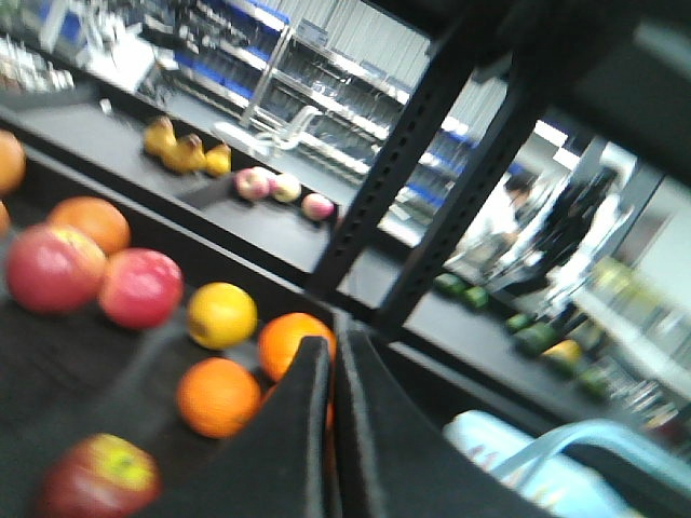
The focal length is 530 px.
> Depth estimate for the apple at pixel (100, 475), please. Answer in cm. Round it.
Around 34 cm.
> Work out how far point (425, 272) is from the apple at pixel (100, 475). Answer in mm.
Around 570 mm.
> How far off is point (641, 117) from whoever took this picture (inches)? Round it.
Around 34 in.
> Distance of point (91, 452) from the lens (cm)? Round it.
Around 35 cm.
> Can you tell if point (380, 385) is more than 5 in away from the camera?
No.
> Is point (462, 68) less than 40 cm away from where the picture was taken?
No.
